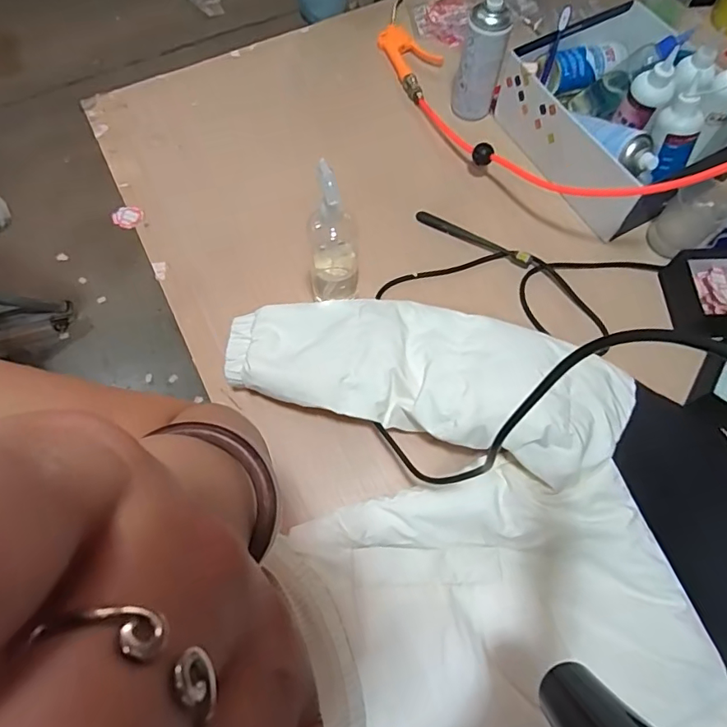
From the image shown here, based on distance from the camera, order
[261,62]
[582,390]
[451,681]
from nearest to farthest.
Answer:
[451,681] < [582,390] < [261,62]

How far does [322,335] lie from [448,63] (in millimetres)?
613

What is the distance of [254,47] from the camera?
94.3 cm

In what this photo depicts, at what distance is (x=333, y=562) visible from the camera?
0.56m

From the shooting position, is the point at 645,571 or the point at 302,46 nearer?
the point at 645,571

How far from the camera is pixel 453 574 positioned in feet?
1.92

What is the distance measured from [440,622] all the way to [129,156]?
858 millimetres

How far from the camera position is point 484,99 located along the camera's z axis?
0.84 metres

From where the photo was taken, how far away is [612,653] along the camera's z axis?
54.6cm

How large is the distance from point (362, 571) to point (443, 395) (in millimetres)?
216

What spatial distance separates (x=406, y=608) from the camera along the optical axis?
0.54m

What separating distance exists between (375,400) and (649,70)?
62.4cm

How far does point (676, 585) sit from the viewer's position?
0.56 meters

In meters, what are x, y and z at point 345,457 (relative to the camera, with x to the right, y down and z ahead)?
(-0.023, 0.123, 0.662)

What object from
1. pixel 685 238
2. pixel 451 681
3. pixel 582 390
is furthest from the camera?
pixel 685 238

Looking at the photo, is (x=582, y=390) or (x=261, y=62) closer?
(x=582, y=390)

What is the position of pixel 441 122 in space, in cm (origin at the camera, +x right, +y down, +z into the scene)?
(13.5, -41.5, 87.6)

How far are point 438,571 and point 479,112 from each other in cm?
73.6

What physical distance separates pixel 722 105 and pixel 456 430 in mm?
625

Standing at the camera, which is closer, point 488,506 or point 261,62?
point 488,506

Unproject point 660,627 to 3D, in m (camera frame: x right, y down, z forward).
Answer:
(0.319, 0.282, 0.546)

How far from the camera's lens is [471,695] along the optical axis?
0.49m

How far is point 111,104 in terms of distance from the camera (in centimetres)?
88.3
